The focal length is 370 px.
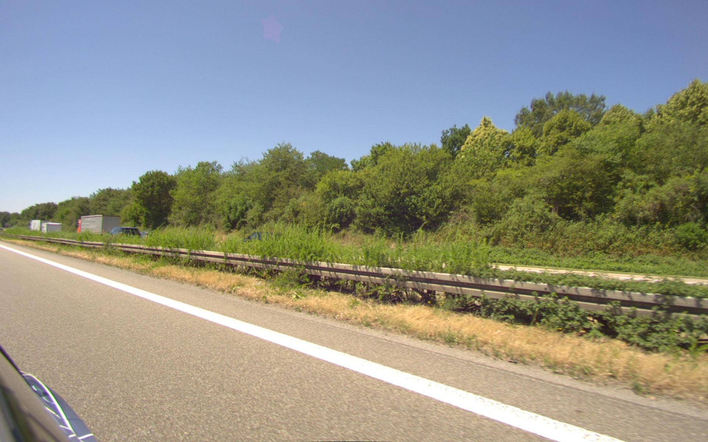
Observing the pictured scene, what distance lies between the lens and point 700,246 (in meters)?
19.8

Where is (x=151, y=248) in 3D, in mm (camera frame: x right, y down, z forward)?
(-7935, 1129, 14811)

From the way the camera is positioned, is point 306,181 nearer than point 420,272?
No

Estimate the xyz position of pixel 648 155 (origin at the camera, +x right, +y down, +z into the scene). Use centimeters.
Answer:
(2163, -449, 2653)

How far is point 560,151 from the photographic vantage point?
99.3 feet

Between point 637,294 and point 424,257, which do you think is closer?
point 637,294

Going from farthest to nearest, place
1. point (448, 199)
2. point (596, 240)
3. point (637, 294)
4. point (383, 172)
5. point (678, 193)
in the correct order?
point (383, 172) > point (448, 199) > point (596, 240) > point (678, 193) > point (637, 294)

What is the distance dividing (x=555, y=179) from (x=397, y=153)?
48.6 ft

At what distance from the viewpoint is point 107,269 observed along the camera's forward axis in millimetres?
12806

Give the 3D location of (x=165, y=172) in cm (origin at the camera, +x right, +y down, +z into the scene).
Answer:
(-3754, -937, 7529)

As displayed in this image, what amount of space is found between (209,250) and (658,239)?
79.1 feet

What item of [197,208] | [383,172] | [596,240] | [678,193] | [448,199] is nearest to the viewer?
[678,193]

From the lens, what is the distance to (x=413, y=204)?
107 ft

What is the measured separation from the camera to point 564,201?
84.1 ft

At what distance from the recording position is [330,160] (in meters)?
60.9

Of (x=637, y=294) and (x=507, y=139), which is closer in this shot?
(x=637, y=294)

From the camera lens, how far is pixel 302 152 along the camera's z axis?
180ft

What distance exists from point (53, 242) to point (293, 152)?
31.1 meters

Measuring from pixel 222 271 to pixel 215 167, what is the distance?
6105 cm

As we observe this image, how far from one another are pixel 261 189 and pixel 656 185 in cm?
4229

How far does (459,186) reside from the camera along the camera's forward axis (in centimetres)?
3240

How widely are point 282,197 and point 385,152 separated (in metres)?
17.0

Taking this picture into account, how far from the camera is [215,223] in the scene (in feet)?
191
